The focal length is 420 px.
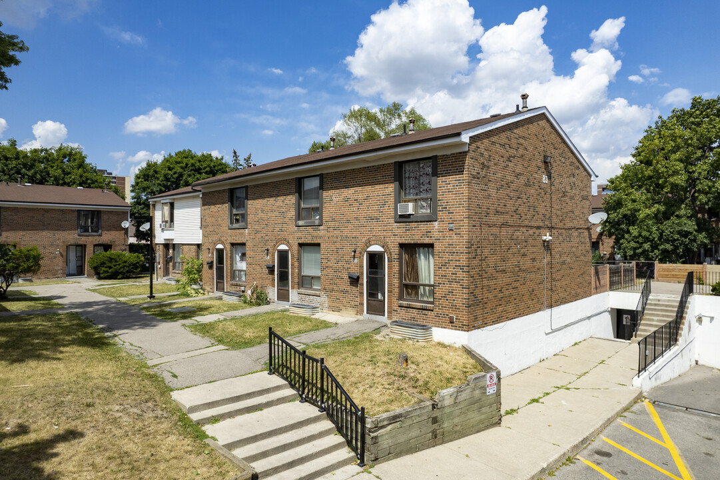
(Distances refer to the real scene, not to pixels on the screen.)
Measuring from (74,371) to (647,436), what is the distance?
1238 cm

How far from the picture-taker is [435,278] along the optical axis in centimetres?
1186

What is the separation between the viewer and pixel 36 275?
29.4 metres

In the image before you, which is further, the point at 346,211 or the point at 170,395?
the point at 346,211

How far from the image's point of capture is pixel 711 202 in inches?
1001

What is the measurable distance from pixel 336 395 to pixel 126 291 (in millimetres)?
18346

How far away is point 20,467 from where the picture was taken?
5.43 meters

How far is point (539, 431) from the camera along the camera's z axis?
8.88 metres

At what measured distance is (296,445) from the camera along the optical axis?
7000mm

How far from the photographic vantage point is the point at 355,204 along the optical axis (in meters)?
13.9

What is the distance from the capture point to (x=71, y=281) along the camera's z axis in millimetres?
28469

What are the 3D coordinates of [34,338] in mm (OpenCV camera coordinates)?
(-8588, 2590, 11039)

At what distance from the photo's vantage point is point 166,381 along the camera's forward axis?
8.58 m

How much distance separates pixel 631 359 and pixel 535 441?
28.6ft

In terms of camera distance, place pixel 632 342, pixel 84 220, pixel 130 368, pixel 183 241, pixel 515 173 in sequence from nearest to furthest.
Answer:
pixel 130 368 < pixel 515 173 < pixel 632 342 < pixel 183 241 < pixel 84 220

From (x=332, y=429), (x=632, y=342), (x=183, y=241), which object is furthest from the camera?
(x=183, y=241)

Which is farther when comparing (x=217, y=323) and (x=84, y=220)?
(x=84, y=220)

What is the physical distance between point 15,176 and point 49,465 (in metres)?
46.9

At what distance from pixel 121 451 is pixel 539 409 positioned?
893 centimetres

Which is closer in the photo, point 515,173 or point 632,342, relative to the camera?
point 515,173

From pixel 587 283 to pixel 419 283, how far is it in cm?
956

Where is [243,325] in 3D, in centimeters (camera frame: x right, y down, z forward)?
(-371, 272, 1331)

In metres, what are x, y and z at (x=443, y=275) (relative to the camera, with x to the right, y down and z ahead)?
(2.32, 0.99, 11.68)
